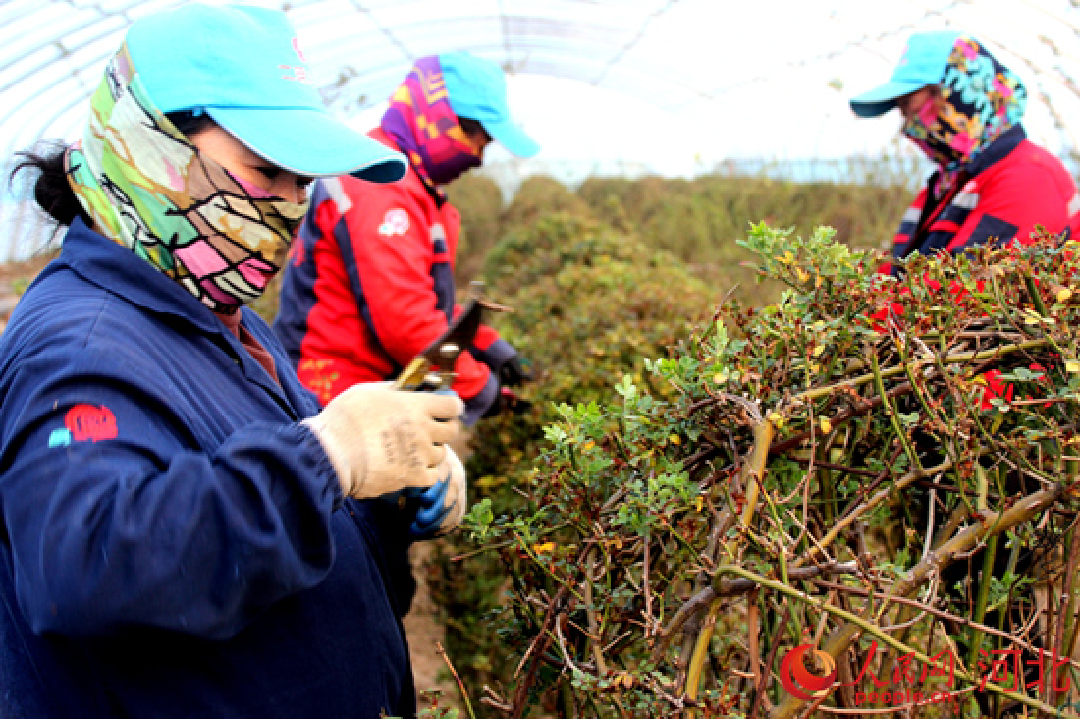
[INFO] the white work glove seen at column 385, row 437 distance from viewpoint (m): 1.26
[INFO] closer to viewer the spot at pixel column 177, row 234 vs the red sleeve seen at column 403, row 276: spot at pixel column 177, row 234
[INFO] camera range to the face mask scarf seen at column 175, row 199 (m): 1.34
